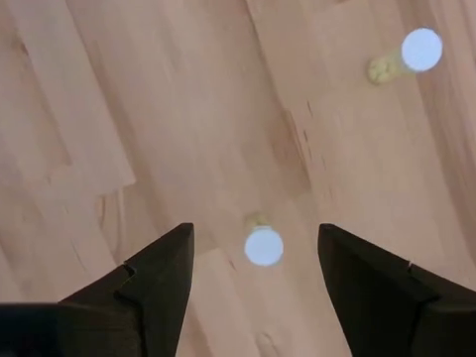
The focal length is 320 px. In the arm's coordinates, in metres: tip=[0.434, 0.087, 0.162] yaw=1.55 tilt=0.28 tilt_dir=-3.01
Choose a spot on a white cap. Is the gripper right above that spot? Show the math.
White cap: at (422, 45)
Where the gripper would land: (252, 184)
Error right in the image ~ 0.107 m
Error up in the image ~ 0.096 m
Image right, in the arm's axes = (cos(yaw), sin(yaw)) = (cos(1.55), sin(1.55)) = (0.021, 1.000)
Image up, in the arm's axes = (-sin(yaw), cos(yaw)) = (-1.000, 0.021)
Move = error right * image right + error up * image up = 0.107 * (0.021, 1.000) + 0.096 * (-1.000, 0.021) = (-0.094, 0.109) m
Goal = tip + move = (0.434, 0.087) + (-0.094, 0.109) = (0.340, 0.196) m
Distance to move = sqrt((-0.094)**2 + 0.109**2) = 0.144 m
Lined up (within 0.02 m)? 0.144 >= 0.02, so no
